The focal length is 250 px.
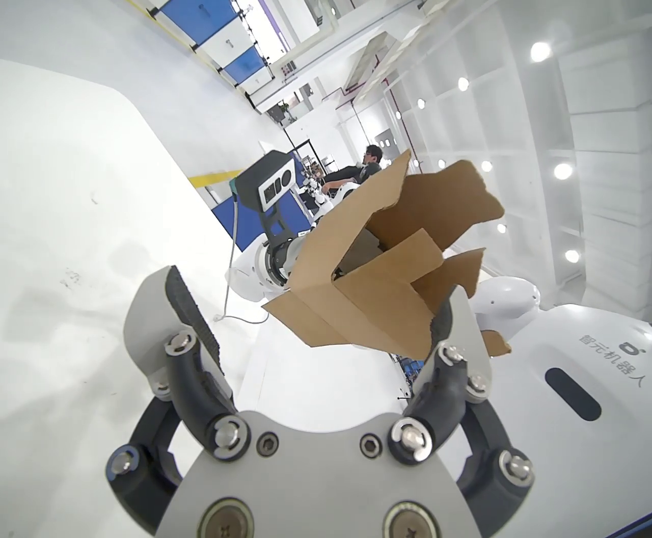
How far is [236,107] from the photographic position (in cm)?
480.8

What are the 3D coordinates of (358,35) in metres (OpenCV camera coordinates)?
(0.879, -5.114, 4.895)

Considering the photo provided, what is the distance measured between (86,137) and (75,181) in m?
0.11

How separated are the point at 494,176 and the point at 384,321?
6.47 meters

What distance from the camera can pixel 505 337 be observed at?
43.5cm

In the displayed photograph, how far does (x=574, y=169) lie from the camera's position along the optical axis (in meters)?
3.54

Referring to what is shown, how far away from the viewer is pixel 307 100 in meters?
6.49

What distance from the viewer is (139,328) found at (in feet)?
0.27

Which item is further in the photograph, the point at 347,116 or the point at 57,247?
the point at 347,116

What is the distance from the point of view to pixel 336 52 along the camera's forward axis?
5108 mm

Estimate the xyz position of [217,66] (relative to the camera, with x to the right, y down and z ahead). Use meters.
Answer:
(-2.076, -4.324, 4.793)

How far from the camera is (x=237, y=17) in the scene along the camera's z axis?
12.461ft

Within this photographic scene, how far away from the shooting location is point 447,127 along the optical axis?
549.7 centimetres

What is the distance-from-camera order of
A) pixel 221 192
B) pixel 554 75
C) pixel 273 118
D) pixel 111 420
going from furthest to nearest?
1. pixel 273 118
2. pixel 554 75
3. pixel 221 192
4. pixel 111 420

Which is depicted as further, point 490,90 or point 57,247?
point 490,90

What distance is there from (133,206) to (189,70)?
4.37 m

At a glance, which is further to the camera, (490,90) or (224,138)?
(490,90)

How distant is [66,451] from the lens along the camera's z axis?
0.608ft

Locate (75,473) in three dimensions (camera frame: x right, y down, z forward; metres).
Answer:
(-0.207, 0.168, 0.182)

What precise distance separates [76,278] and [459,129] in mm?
6808

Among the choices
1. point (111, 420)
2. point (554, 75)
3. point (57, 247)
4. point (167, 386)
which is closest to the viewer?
point (167, 386)

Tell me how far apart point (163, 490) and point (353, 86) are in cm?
849.1

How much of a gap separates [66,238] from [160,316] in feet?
1.03
